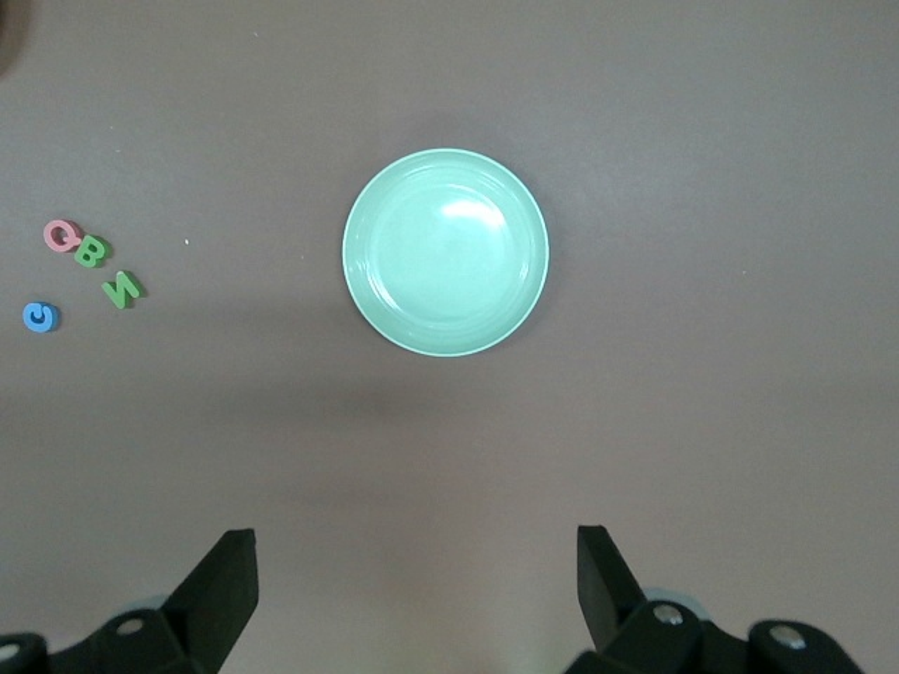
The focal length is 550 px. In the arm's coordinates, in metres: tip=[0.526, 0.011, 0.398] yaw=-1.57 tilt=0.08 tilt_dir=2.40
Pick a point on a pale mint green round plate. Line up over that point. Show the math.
Pale mint green round plate: pixel (444, 238)
Going straight down, the gripper lands at: (459, 330)
Offset right in the picture ≈ -0.015 m
Offset up in the picture ≈ 0.091 m
Picture right, in the arm's axes = (cos(yaw), sin(yaw)) = (cos(-1.57), sin(-1.57)) = (0.001, -1.000)
Picture up, in the arm's axes = (-sin(yaw), cos(yaw)) = (1.000, 0.001)
Move = offset right × picture right + offset up × picture up = -0.015 × (0.001, -1.000) + 0.091 × (1.000, 0.001) = (0.091, 0.015) m
Goal = tip + move = (0.526, 0.011) + (0.091, 0.015) = (0.617, 0.026) m
Length of the move = √(0.091² + 0.015²) = 0.092 m
Lined up before the move (within 0.02 m)? 0.092 ≥ 0.02, so no
